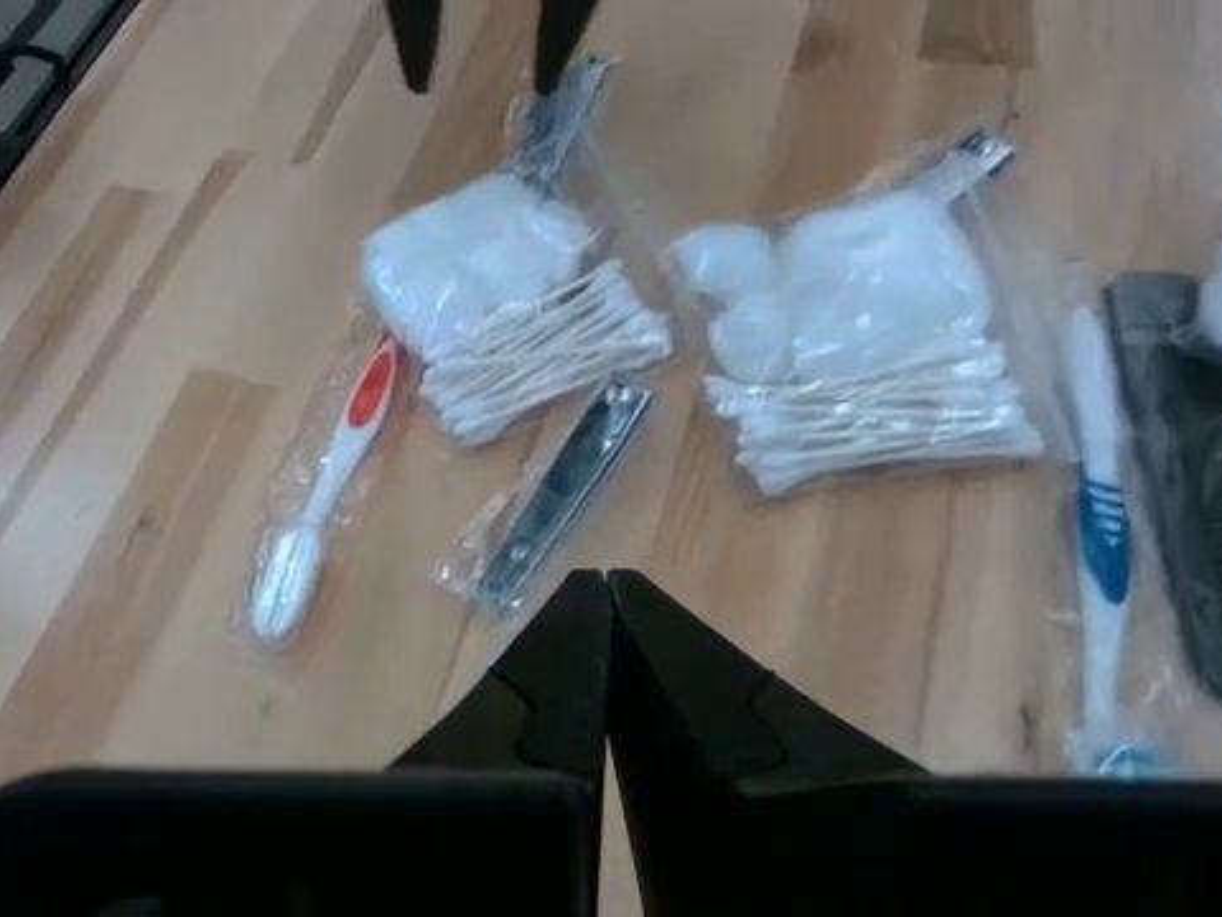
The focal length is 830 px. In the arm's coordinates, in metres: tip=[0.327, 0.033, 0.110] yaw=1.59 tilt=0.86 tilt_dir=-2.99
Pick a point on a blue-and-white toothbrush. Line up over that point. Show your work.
Blue-and-white toothbrush: pixel (1113, 755)
Spot straight below the gripper: (641, 751)
Gap right in the image ≈ 0.112 m
Gap up in the image ≈ -0.004 m
Image right, in the arm's axes = (cos(yaw), sin(yaw)) = (cos(1.59), sin(1.59)) = (-0.019, 1.000)
Image up, in the arm's axes = (-sin(yaw), cos(yaw)) = (-1.000, -0.019)
Move = gap right × image right + gap up × image up = 0.112 × (-0.019, 1.000) + (-0.004) × (-1.000, -0.019) = (0.002, 0.112) m
New position = tip + move = (0.327, 0.033) + (0.002, 0.112) = (0.329, 0.145) m
Length of the move = √(0.002² + 0.112²) = 0.112 m
Lined up already (within 0.02 m)? 0.112 ≥ 0.02, so no
